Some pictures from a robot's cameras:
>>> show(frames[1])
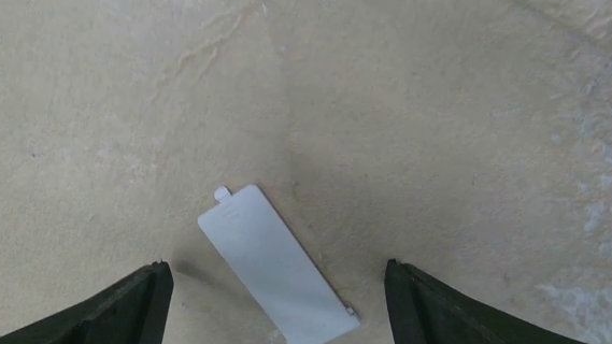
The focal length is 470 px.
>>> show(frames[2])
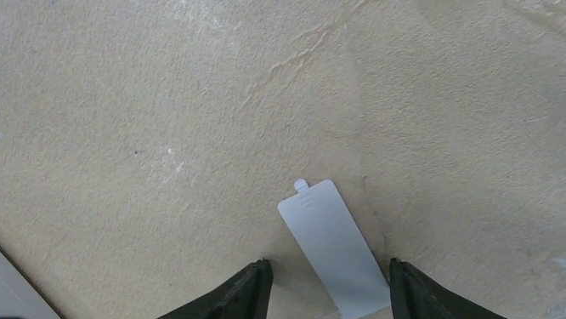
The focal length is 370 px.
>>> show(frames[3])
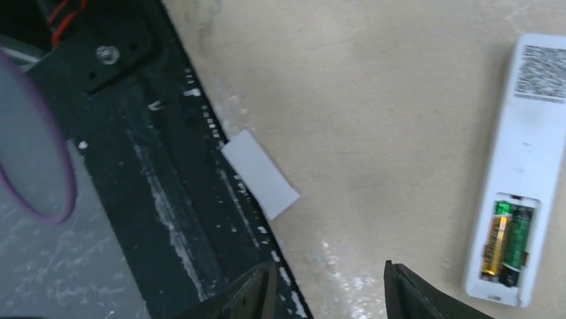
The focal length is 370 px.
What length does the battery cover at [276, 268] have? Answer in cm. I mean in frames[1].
6.6cm.
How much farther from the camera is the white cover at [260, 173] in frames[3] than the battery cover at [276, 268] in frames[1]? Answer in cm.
9.7cm.
